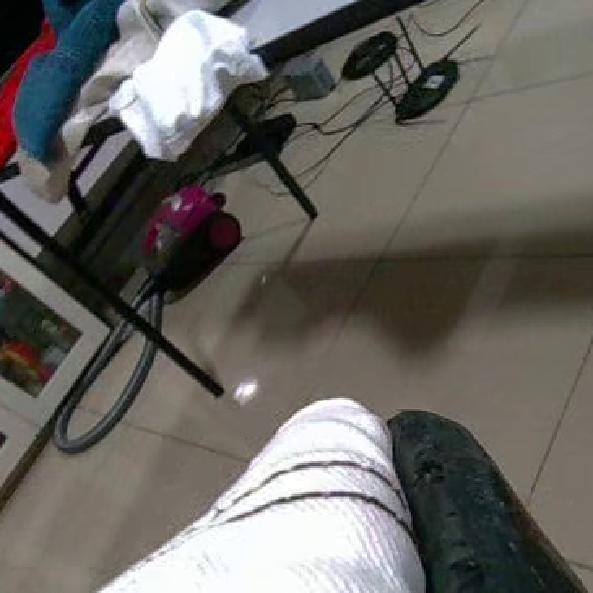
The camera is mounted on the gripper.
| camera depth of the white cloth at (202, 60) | 60.1 cm |
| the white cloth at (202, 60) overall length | 14.7 cm |
